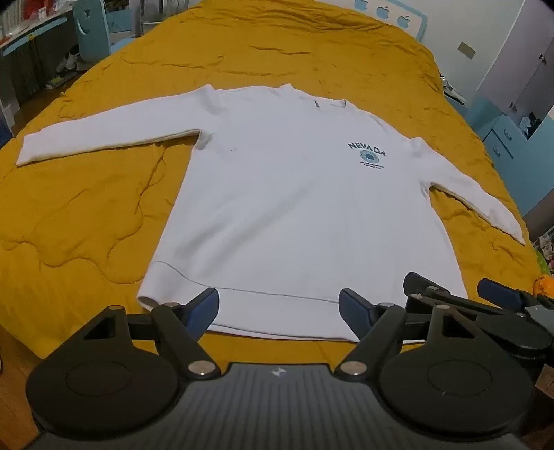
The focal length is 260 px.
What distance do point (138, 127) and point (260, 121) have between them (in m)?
0.229

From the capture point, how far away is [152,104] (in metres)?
0.434

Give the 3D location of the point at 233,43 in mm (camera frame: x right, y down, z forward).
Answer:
(-177, -679, 753)

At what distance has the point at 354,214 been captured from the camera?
380 mm

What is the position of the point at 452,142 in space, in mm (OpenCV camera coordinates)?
(537, -277, 656)

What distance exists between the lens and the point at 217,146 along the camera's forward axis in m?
0.402

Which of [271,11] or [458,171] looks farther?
[271,11]

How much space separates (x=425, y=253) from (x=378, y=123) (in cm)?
34.6

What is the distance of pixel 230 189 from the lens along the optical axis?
36.1 centimetres

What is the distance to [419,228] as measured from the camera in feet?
1.287

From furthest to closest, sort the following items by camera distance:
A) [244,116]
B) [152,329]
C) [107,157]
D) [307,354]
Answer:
[244,116]
[107,157]
[307,354]
[152,329]

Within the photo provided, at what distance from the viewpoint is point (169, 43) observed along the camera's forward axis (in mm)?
665

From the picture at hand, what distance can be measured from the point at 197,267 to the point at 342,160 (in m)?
0.308

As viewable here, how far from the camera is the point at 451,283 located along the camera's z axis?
0.344 metres

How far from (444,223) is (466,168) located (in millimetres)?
307

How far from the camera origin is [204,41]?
28.22 inches

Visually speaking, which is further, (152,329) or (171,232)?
(171,232)

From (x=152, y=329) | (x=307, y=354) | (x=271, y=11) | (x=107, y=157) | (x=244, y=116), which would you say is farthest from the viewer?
(x=271, y=11)

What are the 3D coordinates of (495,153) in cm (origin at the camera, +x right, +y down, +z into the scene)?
(152.5, -55.0, 131.7)

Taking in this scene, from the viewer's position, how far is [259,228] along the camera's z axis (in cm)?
33.7

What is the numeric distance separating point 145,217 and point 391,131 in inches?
21.60

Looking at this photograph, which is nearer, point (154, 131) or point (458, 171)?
point (154, 131)

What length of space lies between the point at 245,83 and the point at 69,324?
0.620 metres
